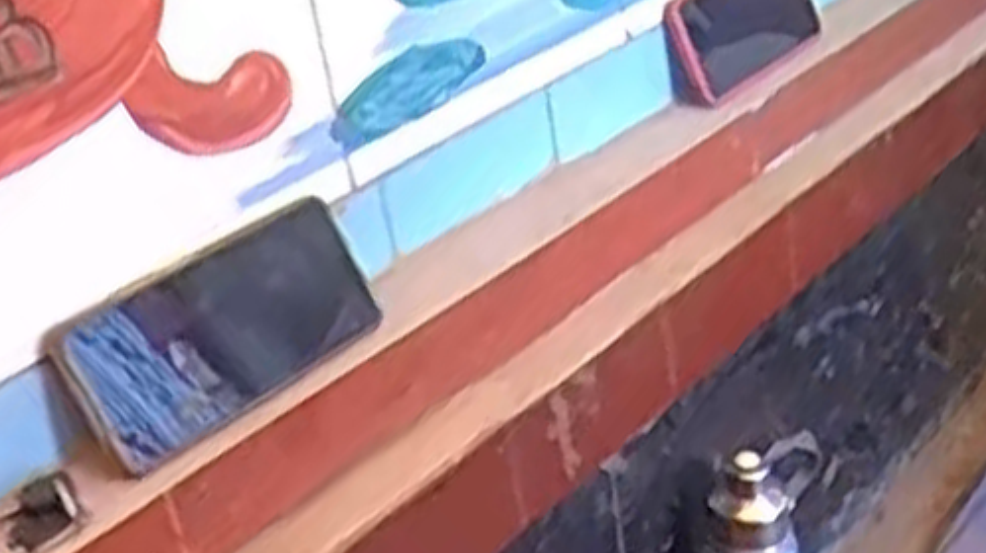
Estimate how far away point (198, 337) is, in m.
0.702
